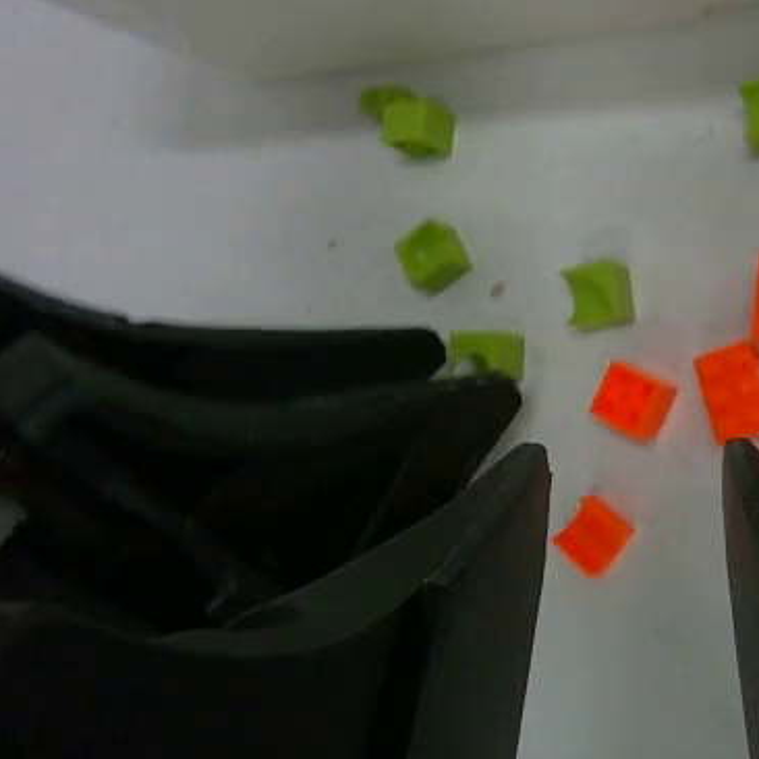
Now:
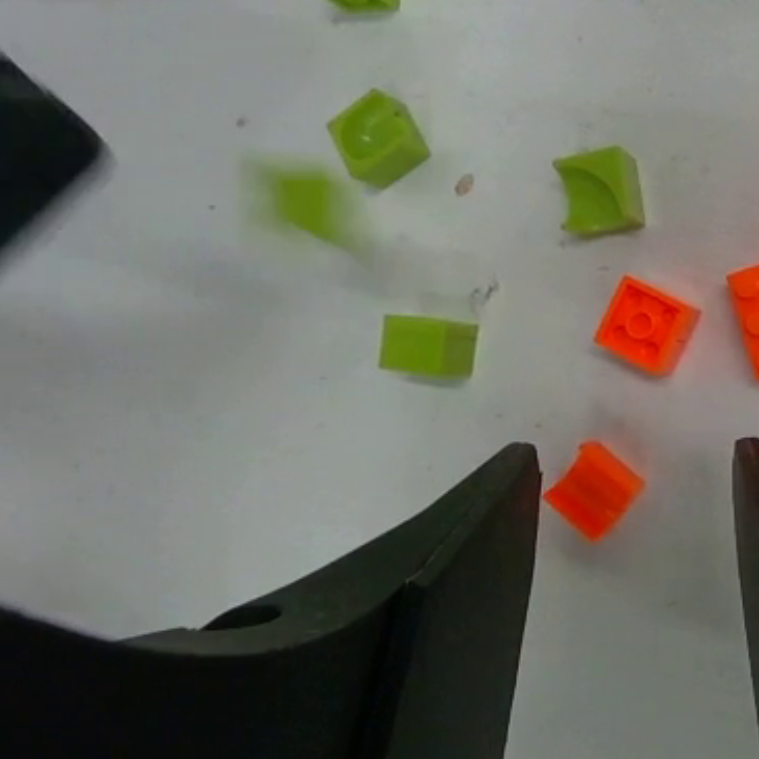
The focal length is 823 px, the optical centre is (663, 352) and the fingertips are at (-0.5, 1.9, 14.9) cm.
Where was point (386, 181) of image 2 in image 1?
[438, 288]
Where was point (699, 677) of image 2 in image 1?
[680, 696]
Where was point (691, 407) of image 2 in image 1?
[670, 467]
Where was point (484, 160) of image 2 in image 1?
[512, 271]
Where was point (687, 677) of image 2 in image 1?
[670, 696]
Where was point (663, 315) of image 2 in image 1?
[646, 392]
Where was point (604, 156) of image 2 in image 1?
[600, 266]
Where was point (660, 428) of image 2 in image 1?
[645, 484]
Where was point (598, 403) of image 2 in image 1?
[596, 464]
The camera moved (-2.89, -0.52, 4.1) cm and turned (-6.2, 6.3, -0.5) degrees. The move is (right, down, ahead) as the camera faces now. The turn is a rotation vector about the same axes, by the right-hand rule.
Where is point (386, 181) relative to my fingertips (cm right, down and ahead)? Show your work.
Match in image 1: (438, 288)
Lens distortion: small
Corrected for the turn = (438, 288) rotated by (6.2, -6.3, 0.5) degrees = (334, 191)
Shift in x = 334 - 386 = -52 px
Pixels from centre = 334 - 663 = -329 px
Depth = (focal length * move right - pixels from centre * move ahead) / shift = (823 * (-2.89) - (-329) * 4.1) / (-52) = (-2378.47 - (-1348.9)) / (-52) = -1029.57 / (-52) = 19.8 cm
Right of the camera = (x - centre x) * depth / focal length = (386 - 663) * 19.8 / 823 = -6.7 cm
Down from the camera = (y - centre y) * depth / focal length = (181 - 352) * 19.8 / 823 = -4.1 cm
From the fingertips = (right, down, depth) - fingertips = (-6.7, -4.1, 19.8) - (-0.5, 1.9, 14.9) = (-6.2, -6.0, 4.9) cm
Would closing now pinch that exact spot? no
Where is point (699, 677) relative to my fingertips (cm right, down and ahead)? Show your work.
Match in image 1: (680, 696)
Lens distortion: small
Corrected for the turn = (680, 696) rotated by (6.2, -6.3, 0.5) degrees = (588, 596)
Shift in x = 588 - 699 = -111 px
Pixels from centre = 588 - 663 = -75 px
Depth = (focal length * move right - pixels from centre * move ahead) / shift = (823 * (-2.89) - (-75) * 4.1) / (-111) = (-2378.47 - (-307.5)) / (-111) = -2070.97 / (-111) = 18.7 cm
Right of the camera = (x - centre x) * depth / focal length = (699 - 663) * 18.7 / 823 = 0.8 cm
Down from the camera = (y - centre y) * depth / focal length = (677 - 352) * 18.7 / 823 = 7.4 cm
From the fingertips = (right, down, depth) - fingertips = (0.8, 7.4, 18.7) - (-0.5, 1.9, 14.9) = (1.3, 5.5, 3.8) cm
Would closing now pinch that exact spot? no
